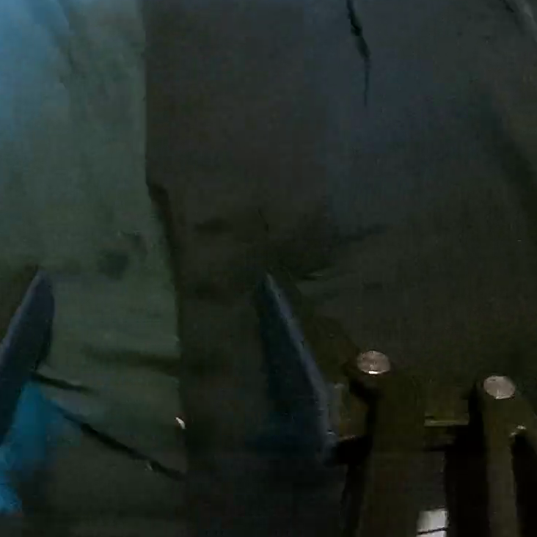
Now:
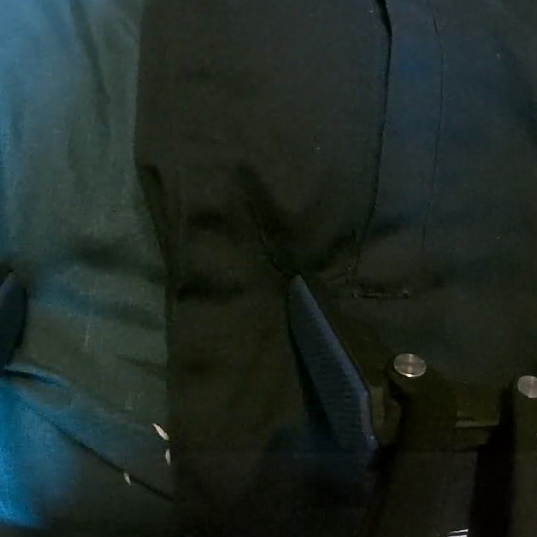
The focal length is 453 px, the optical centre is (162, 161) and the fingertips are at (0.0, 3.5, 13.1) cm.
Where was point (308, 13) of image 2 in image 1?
[293, 43]
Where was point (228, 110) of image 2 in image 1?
[225, 128]
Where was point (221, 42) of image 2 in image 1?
[216, 68]
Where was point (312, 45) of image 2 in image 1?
[297, 72]
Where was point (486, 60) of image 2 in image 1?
[456, 79]
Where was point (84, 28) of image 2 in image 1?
[89, 54]
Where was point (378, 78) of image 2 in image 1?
[357, 98]
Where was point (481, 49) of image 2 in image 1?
[451, 69]
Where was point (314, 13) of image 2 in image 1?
[298, 43]
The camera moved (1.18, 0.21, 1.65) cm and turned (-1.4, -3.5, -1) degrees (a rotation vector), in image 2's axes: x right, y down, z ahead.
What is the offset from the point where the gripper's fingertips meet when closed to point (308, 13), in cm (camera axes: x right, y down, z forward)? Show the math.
Same point in image 1: (293, 43)
Lens distortion: too large to triangulate
Depth ≈ 15.5 cm
Right of the camera ≈ 5.4 cm
Down from the camera ≈ -5.5 cm
Offset = (right, down, depth) - fingertips = (5.4, -5.5, 15.5) - (0.0, 3.5, 13.1) = (5.4, -9.0, 2.4) cm
Between the fingers? no
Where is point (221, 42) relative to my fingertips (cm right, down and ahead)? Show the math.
Same point in image 1: (216, 68)
Lens distortion: small
With the camera's turn undone = (216, 68) rotated by (1.4, 3.5, 1) degrees = (246, 57)
Shift in x = 246 - 221 = 25 px
Pixels from centre = 246 - 162 = 84 px
Depth = (focal length * move right - pixels from centre * move ahead) / shift = (453 * 1.18 - 84 * 1.65) / 25 = (534.54 - 138.6) / 25 = 395.94 / 25 = 15.8 cm
Right of the camera ≈ 2.1 cm
Down from the camera ≈ -4.3 cm
Offset = (right, down, depth) - fingertips = (2.1, -4.3, 15.8) - (0.0, 3.5, 13.1) = (2.1, -7.8, 2.7) cm
Between the fingers? no
